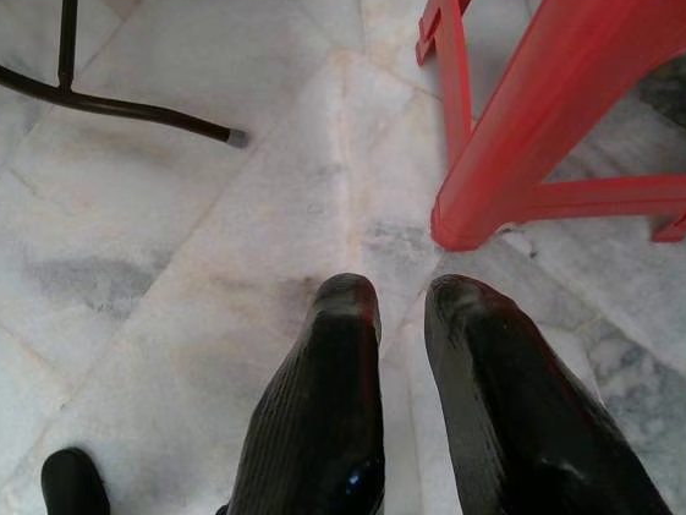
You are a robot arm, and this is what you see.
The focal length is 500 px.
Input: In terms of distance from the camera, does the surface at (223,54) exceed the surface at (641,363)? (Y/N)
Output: Y
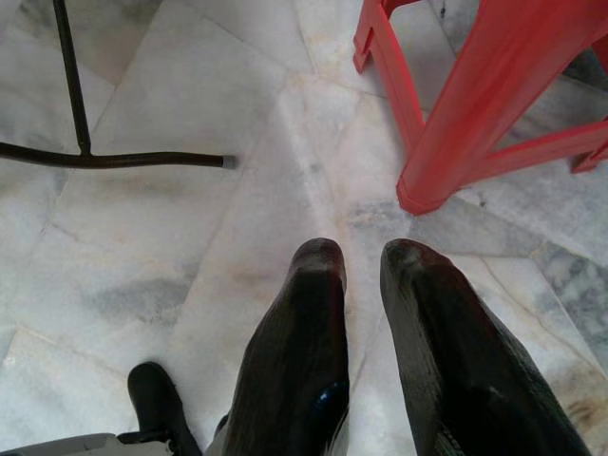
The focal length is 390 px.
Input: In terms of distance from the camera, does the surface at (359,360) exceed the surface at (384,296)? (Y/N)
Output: Y
